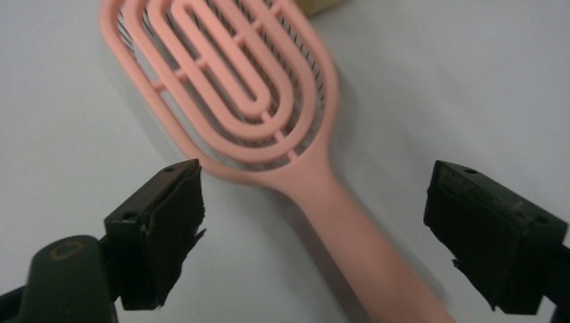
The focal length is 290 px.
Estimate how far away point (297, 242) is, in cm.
14.6
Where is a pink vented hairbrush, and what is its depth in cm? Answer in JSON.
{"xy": [226, 62], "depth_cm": 12.9}
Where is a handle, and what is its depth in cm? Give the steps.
Pixel: (394, 295)
Opposite edges: (338, 268), (382, 234)
Apparent size = √((382 − 338)² + (268 − 234)²) = 56 px
Real size ≈ 2.3 cm
Distance from the camera = focal length × real size ÷ apparent size = 290 × 2.3 ÷ 56 = 11.9 cm
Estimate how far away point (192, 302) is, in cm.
14.1
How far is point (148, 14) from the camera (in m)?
0.12
